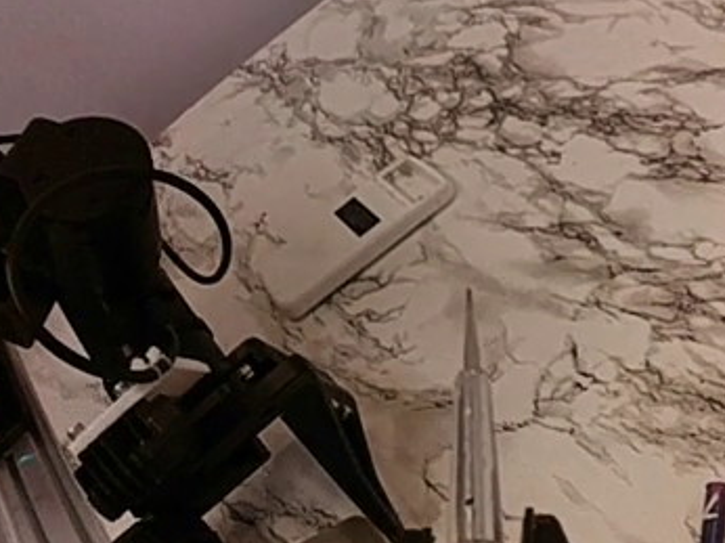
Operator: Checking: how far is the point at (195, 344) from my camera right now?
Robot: 32.1cm.
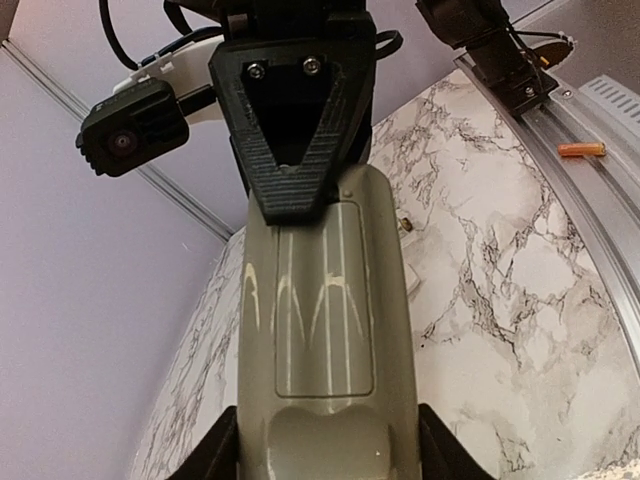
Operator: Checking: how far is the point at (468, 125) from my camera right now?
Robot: 37.6cm.
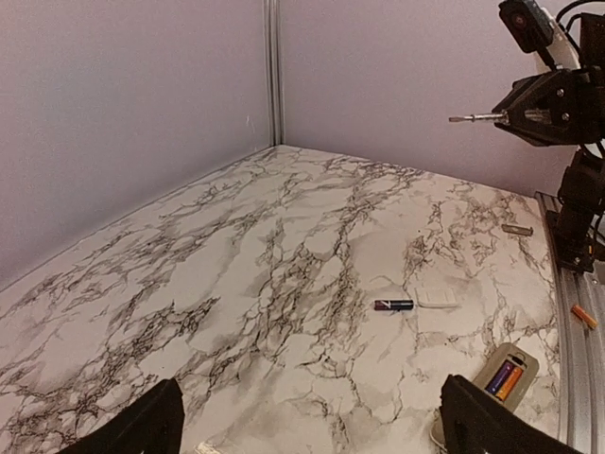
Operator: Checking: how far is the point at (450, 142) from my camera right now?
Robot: 68.0cm.
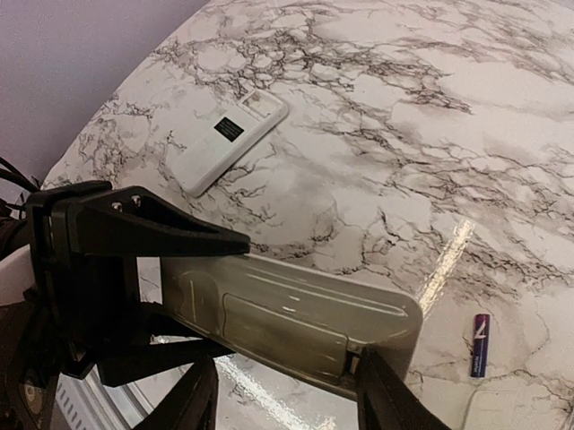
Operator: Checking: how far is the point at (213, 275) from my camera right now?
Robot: 13.2cm.
